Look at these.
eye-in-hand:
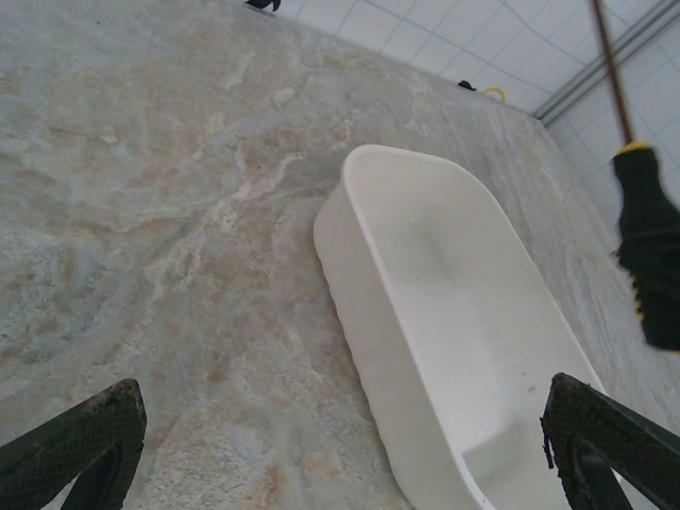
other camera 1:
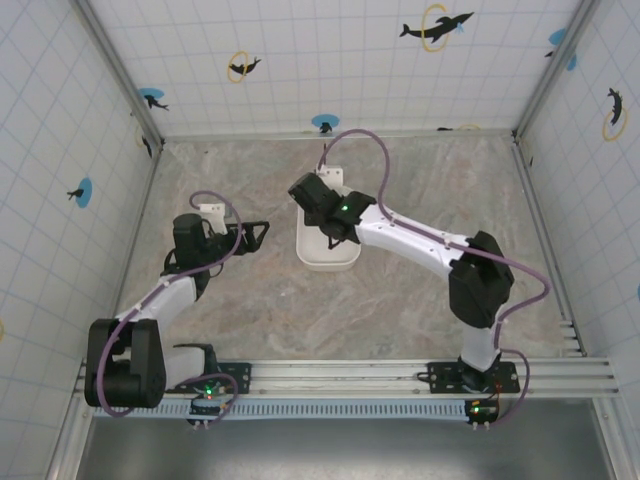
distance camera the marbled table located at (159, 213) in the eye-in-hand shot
25 cm
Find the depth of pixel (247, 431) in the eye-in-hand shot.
21 cm
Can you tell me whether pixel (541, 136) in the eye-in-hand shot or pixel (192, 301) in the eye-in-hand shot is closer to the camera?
Pixel (192, 301) in the eye-in-hand shot
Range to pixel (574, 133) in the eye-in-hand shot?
82 cm
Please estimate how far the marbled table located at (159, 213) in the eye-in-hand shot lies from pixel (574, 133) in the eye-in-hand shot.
85 cm
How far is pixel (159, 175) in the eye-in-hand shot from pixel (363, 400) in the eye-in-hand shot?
19 cm
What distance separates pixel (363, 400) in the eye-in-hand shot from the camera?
26 cm
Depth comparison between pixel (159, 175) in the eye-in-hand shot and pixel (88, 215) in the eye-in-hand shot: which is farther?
Pixel (159, 175) in the eye-in-hand shot
